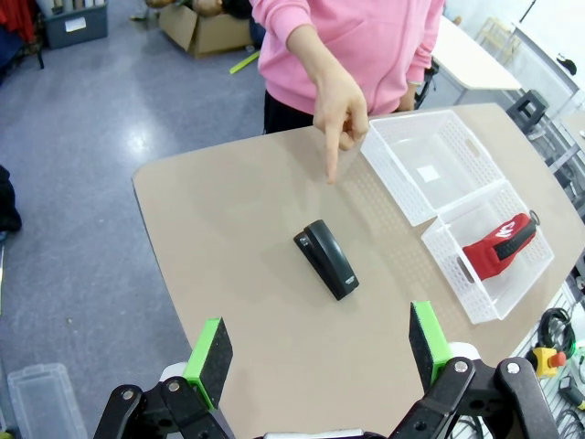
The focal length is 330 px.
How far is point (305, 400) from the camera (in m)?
0.401
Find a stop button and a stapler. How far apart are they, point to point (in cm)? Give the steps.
Stop button: at (553, 359), depth ≈ 60.2 cm
Stapler: at (326, 259), depth ≈ 46.3 cm
Gap in the image plane ≈ 67.4 cm
Depth gap = 60.2 - 46.3 = 13.9 cm
Distance = √(gap in the image plane² + depth gap²) = √(67.4² + 13.9²) = 68.8 cm
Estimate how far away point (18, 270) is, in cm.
110.3
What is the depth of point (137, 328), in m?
1.163
